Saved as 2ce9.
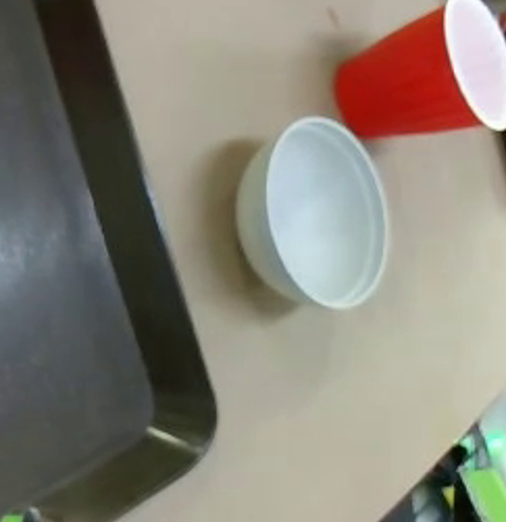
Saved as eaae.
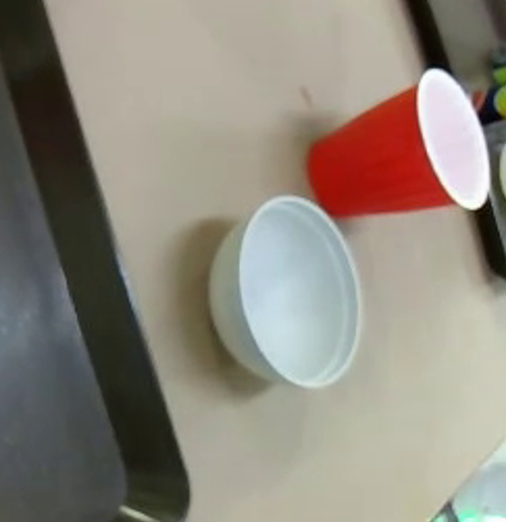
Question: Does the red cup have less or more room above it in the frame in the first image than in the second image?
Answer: less

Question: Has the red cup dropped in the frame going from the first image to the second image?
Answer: yes

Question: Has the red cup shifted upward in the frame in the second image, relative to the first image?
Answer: no

